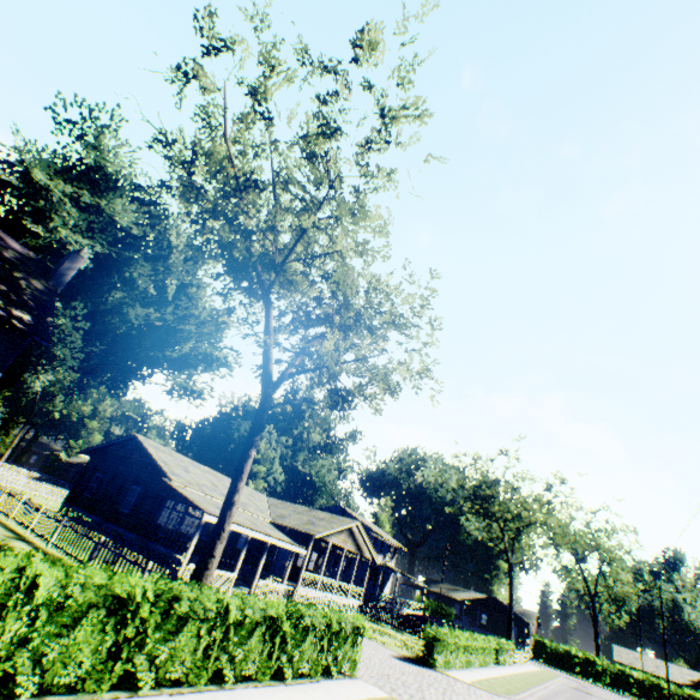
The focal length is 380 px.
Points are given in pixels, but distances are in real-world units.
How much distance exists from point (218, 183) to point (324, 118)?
6.52 metres

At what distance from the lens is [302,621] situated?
11112 mm

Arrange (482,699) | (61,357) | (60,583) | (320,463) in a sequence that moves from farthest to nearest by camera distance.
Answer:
(320,463)
(61,357)
(482,699)
(60,583)

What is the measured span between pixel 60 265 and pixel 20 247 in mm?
1721

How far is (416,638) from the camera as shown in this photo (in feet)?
104

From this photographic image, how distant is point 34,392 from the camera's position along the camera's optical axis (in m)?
71.7

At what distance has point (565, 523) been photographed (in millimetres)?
71589

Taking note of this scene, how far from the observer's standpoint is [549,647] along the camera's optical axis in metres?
57.2

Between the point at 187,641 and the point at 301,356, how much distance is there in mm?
11824

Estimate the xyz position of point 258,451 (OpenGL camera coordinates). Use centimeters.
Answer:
(-1366, -1500, -5635)

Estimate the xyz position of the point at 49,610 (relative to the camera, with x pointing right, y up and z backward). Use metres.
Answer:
(-4.83, -4.19, -6.01)

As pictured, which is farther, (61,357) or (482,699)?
(61,357)

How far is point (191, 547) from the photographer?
20.0m

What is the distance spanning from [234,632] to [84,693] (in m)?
3.42

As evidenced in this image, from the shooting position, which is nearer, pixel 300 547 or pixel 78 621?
pixel 78 621

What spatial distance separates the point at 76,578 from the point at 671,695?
74271mm

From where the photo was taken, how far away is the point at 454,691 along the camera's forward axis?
1706 centimetres

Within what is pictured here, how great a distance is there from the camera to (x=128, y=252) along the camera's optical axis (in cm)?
4203

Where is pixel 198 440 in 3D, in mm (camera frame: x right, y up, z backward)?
(-26281, -15649, -65367)

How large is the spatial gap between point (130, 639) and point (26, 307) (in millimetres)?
13134

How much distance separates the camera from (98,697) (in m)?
6.45

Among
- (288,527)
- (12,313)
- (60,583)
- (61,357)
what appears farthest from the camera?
(61,357)

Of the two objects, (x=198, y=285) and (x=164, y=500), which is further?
(x=198, y=285)
